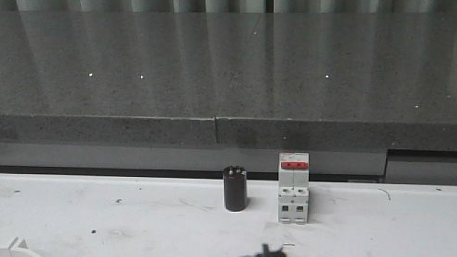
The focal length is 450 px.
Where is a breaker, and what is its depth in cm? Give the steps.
Location: (292, 204)
Endpoints: (293, 153), (293, 222)
Size in pixels = 222 - 153 = 69 px
Actual size ≈ 8.3 cm
Distance from the camera = focal length · actual size / size in pixels = 450 · 8.3 / 69 = 54.1 cm
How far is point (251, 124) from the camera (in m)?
0.587
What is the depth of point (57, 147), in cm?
63.9
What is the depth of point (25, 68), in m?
0.771
